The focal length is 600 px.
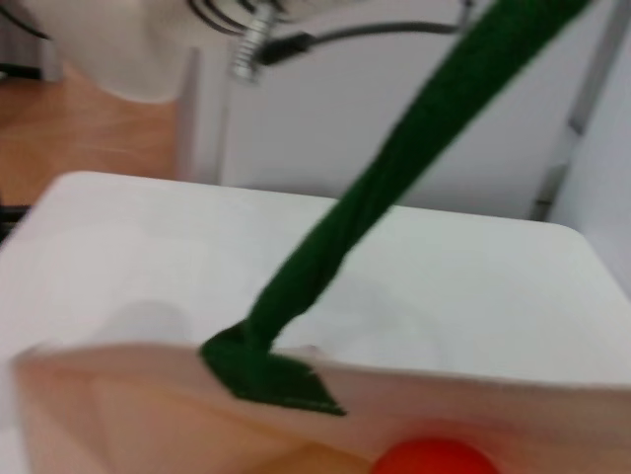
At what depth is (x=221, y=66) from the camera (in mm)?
608

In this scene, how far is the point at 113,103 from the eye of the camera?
2575 mm

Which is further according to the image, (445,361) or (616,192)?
(616,192)

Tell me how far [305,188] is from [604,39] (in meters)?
0.363

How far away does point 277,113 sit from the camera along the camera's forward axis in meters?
0.638

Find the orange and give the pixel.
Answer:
[434,459]

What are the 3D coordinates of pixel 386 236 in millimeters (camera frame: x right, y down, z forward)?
(67, -2, 619)

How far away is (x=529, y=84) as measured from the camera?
66.1 cm

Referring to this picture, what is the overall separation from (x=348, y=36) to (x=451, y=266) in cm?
25.3

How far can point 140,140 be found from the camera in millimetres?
2315

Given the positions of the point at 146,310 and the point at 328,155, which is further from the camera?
the point at 328,155

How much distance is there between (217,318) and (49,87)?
2.545m

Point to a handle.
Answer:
(394, 178)

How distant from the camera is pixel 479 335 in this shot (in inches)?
19.83

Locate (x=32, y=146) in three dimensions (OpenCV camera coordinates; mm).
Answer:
(-1039, -328, 2160)

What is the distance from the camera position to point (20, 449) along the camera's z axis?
0.355 metres

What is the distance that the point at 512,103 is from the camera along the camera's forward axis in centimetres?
67.0

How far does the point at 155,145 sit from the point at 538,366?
2.045 metres
